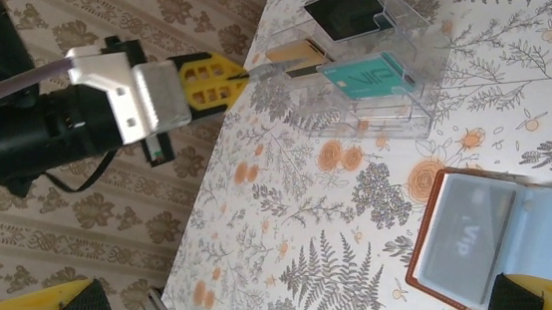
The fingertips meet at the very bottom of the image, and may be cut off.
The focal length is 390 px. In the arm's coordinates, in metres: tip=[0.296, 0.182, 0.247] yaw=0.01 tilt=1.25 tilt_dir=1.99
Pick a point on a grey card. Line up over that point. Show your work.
Grey card: pixel (467, 242)
Going straight down, the gripper lands: below the image
Offset right in the image: about -0.060 m
Offset up in the image: about 0.085 m
Image right, in the arm's axes = (cos(yaw), sin(yaw)) = (cos(0.01), sin(0.01)) = (1.000, 0.010)
Image up, in the arm's axes = (-sin(yaw), cos(yaw)) = (-0.010, 1.000)
Move = offset right * image right + offset up * image up = -0.060 * (1.000, 0.010) + 0.085 * (-0.010, 1.000) = (-0.061, 0.084) m
Goal = tip + move = (0.296, 0.182) + (-0.061, 0.084) = (0.235, 0.266) m
Length of the move = sqrt((-0.061)^2 + 0.084^2) = 0.104 m
Lined up before the move (within 0.02 m)? 0.104 >= 0.02, so no
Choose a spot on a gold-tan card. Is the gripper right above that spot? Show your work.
Gold-tan card: pixel (295, 53)
Going straight down, the gripper lands: below the image
Offset right in the image: about -0.157 m
Offset up in the image: about 0.322 m
Image right, in the arm's axes = (cos(yaw), sin(yaw)) = (cos(0.01), sin(0.01)) = (1.000, 0.010)
Image up, in the arm's axes = (-sin(yaw), cos(yaw)) = (-0.010, 1.000)
Move = offset right * image right + offset up * image up = -0.157 * (1.000, 0.010) + 0.322 * (-0.010, 1.000) = (-0.160, 0.320) m
Goal = tip + move = (0.296, 0.182) + (-0.160, 0.320) = (0.136, 0.502) m
Length of the move = sqrt((-0.160)^2 + 0.320^2) = 0.358 m
Lined up (within 0.02 m)? 0.358 >= 0.02, so no
